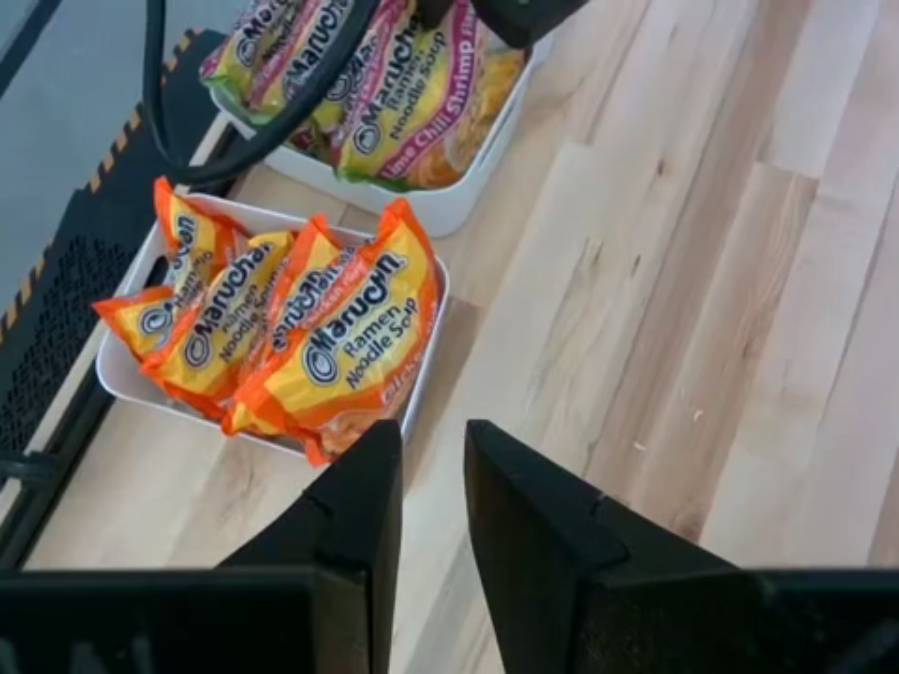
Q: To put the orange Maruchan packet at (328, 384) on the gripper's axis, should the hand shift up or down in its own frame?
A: down
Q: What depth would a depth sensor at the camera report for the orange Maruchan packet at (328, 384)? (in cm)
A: 31.0
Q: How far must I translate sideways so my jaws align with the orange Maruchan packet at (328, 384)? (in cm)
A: 3.5 left
